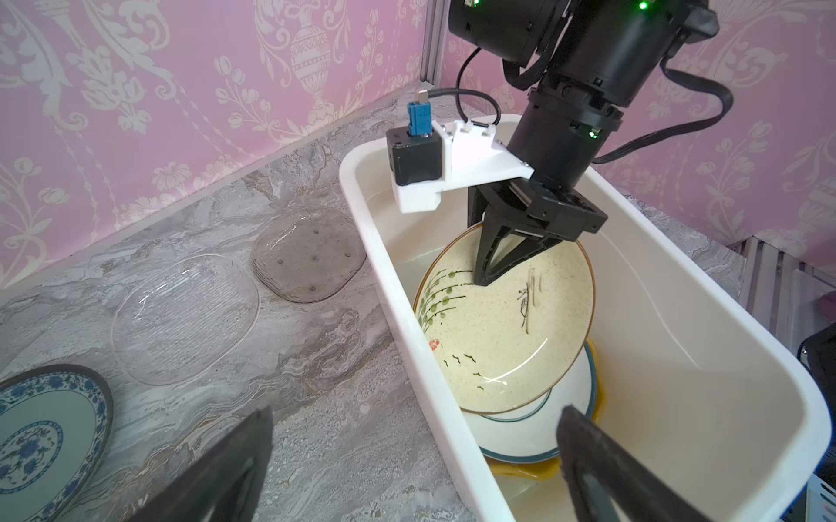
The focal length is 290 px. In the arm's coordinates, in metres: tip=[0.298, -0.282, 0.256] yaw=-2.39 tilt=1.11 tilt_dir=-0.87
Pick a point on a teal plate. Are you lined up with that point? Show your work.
Teal plate: pixel (74, 396)
Spot straight below the gripper: (392, 467)
Offset right in the image ~ -0.326 m
Offset up in the image ~ 0.055 m
Image right, in the arm's axes = (cos(yaw), sin(yaw)) = (cos(-2.39), sin(-2.39)) = (-0.731, -0.683)
Image up, in the arm's axes = (-sin(yaw), cos(yaw)) = (0.683, -0.731)
Move = offset right * image right + offset up * image up = -0.326 * (-0.731, -0.683) + 0.055 * (0.683, -0.731) = (0.276, 0.182) m
New position = tip + move = (0.298, -0.282) + (0.276, 0.182) = (0.574, -0.100) m
Distance to move = sqrt(0.276**2 + 0.182**2) = 0.331 m
Lined up (within 0.02 m)? 0.331 >= 0.02, so no
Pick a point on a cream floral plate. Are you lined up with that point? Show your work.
Cream floral plate: pixel (506, 332)
Spot straight below the gripper: (392, 467)
Offset right in the image ~ 0.099 m
Offset up in the image ~ 0.092 m
Image right, in the arm's axes = (cos(yaw), sin(yaw)) = (cos(-2.39), sin(-2.39)) = (-0.731, -0.683)
Image up, in the arm's axes = (-sin(yaw), cos(yaw)) = (0.683, -0.731)
Move = offset right * image right + offset up * image up = 0.099 * (-0.731, -0.683) + 0.092 * (0.683, -0.731) = (-0.010, -0.135) m
New position = tip + move = (0.298, -0.282) + (-0.010, -0.135) = (0.288, -0.417) m
Distance to move = sqrt((-0.010)**2 + (-0.135)**2) = 0.135 m
Lined up (within 0.02 m)? 0.135 >= 0.02, so no
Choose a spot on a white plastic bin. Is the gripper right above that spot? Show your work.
White plastic bin: pixel (715, 412)
Spot straight below the gripper: (392, 467)
Offset right in the image ~ 0.237 m
Offset up in the image ~ 0.026 m
Image right, in the arm's axes = (cos(yaw), sin(yaw)) = (cos(-2.39), sin(-2.39)) = (-0.731, -0.683)
Image up, in the arm's axes = (-sin(yaw), cos(yaw)) = (0.683, -0.731)
Move = offset right * image right + offset up * image up = 0.237 * (-0.731, -0.683) + 0.026 * (0.683, -0.731) = (-0.155, -0.181) m
New position = tip + move = (0.298, -0.282) + (-0.155, -0.181) = (0.143, -0.463) m
Distance to move = sqrt((-0.155)**2 + (-0.181)**2) = 0.238 m
Lined up (within 0.02 m)? 0.238 >= 0.02, so no
